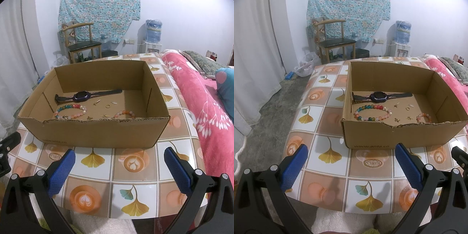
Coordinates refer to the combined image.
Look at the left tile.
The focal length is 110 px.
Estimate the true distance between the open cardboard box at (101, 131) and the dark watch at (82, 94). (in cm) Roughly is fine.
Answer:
21 cm or so.
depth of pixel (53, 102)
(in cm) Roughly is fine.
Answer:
Maybe 32 cm.
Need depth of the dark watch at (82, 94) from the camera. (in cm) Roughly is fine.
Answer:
34 cm, roughly.
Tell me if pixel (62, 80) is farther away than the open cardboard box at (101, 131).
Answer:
yes
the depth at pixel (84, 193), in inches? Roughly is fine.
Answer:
Close to 7 in.
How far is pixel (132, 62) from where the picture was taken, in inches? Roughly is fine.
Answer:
The camera is 12 in from pixel (132, 62).
